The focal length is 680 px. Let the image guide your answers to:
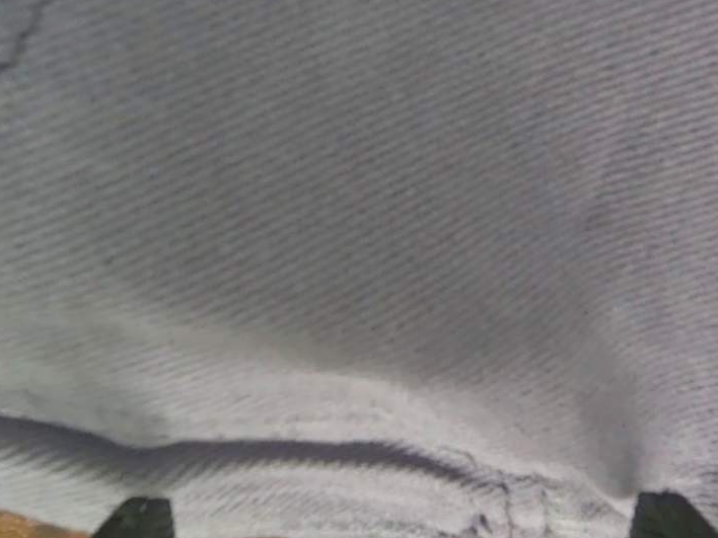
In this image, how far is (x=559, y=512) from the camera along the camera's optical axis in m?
0.137

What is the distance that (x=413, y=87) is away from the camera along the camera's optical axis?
0.097 m

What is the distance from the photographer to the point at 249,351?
0.398 ft

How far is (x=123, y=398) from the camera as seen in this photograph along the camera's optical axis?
0.131m

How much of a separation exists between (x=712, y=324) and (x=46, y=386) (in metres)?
0.114

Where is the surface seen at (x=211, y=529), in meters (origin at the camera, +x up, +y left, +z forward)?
(-0.045, 0.028, 0.144)

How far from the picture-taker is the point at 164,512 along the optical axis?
0.332 feet

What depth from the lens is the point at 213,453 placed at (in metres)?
0.136

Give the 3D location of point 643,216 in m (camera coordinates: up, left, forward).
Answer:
(0.008, -0.044, 0.102)

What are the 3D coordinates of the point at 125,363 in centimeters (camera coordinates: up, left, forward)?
(-1.4, 4.0, 12.5)

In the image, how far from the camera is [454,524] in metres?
0.142

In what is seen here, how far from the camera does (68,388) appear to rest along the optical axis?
0.130 meters

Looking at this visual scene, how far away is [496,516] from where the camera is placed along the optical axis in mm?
139
